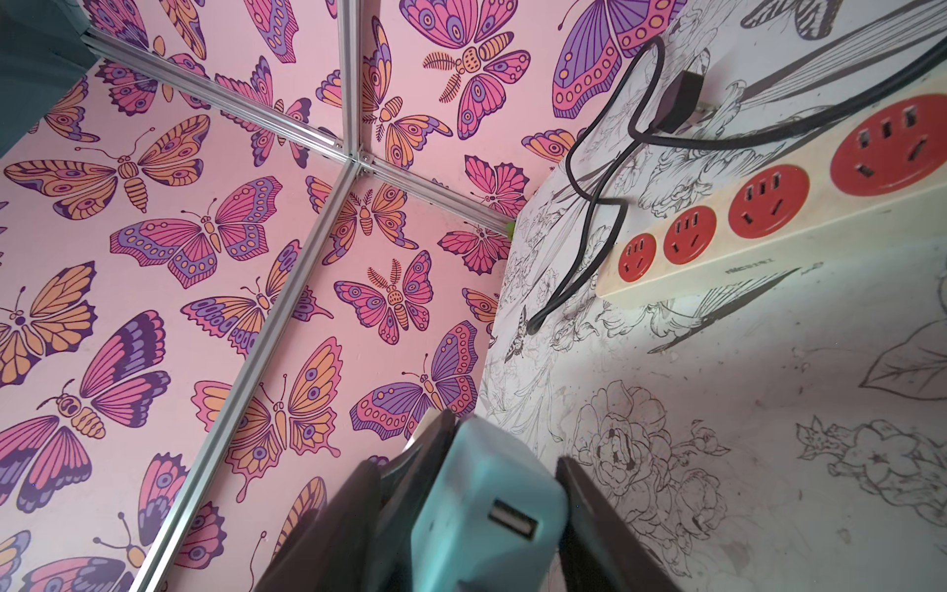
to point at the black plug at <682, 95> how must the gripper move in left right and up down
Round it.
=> Slide 17 centimetres right and 10 centimetres up.
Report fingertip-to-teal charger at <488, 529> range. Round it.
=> Close to 2 centimetres.
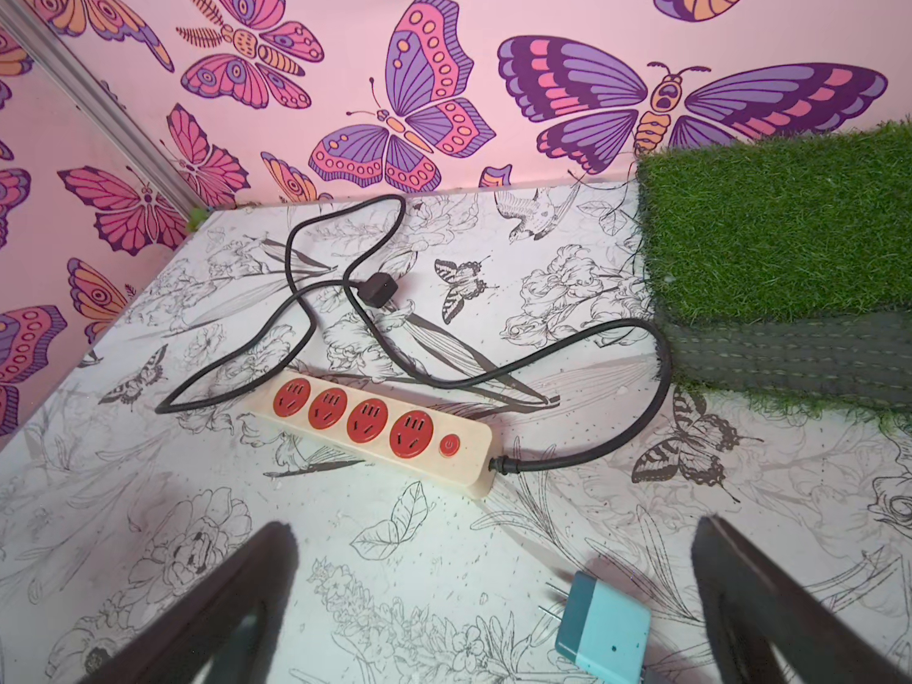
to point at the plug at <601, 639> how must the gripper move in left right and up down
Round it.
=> Slide 6 centimetres right and 16 centimetres down.
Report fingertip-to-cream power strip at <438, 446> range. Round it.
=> Close to 23 centimetres.
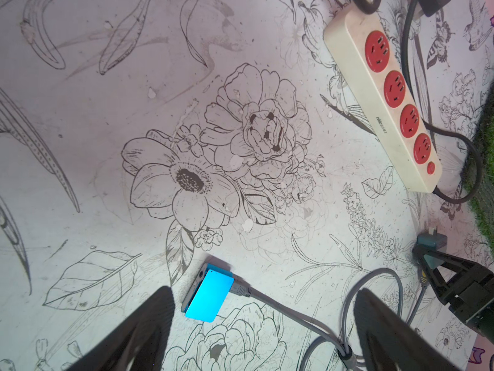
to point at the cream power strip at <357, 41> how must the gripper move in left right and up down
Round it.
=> Slide 9 centimetres right and 11 centimetres up.
